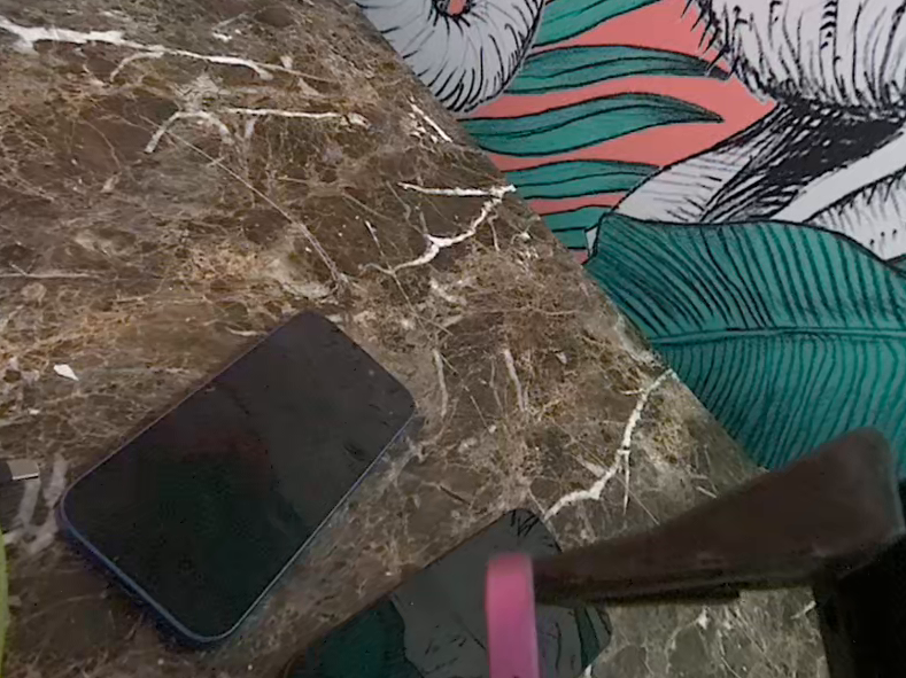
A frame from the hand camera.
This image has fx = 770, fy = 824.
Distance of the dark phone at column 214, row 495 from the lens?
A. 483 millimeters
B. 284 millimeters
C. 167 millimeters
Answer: B
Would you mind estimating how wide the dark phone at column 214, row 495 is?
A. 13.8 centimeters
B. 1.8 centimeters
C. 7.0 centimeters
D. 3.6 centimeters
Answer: C
